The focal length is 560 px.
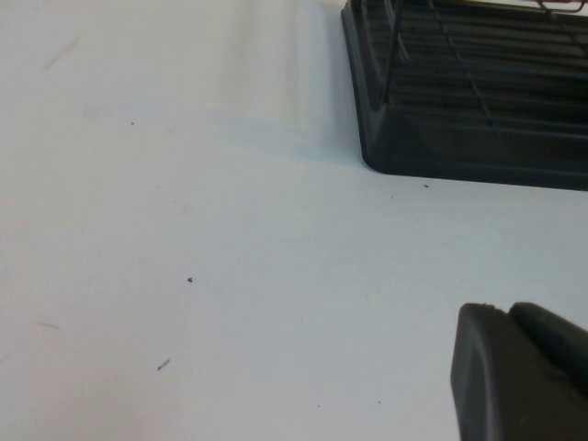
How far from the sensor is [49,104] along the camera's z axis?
0.424 meters

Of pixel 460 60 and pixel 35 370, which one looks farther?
pixel 460 60

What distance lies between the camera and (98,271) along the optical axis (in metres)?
0.309

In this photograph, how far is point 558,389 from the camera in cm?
8.5

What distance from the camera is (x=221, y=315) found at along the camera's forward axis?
0.950 ft

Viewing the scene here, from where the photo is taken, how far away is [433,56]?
1.567ft

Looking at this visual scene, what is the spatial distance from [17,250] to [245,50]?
274mm

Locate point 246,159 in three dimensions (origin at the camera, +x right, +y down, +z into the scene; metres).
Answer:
(-0.034, -0.046, 0.385)

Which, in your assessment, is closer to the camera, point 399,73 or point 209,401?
point 209,401

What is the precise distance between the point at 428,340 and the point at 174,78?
0.988ft

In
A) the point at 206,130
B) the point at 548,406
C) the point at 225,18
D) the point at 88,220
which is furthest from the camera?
the point at 225,18

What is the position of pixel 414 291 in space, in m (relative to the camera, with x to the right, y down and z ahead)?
(0.065, 0.036, 0.305)

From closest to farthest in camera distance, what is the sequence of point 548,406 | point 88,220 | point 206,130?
1. point 548,406
2. point 88,220
3. point 206,130

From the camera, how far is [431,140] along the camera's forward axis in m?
0.364

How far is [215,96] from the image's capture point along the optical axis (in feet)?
1.454

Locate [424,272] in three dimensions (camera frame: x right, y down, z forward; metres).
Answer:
(0.073, 0.026, 0.315)

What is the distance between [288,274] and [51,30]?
353 millimetres

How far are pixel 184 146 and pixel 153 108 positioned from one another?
5.5cm

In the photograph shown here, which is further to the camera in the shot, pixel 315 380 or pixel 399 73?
pixel 399 73

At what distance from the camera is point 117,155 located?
1.256 ft

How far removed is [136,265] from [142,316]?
3.6cm

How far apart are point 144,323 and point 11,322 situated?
67 millimetres

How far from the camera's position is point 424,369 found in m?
0.270
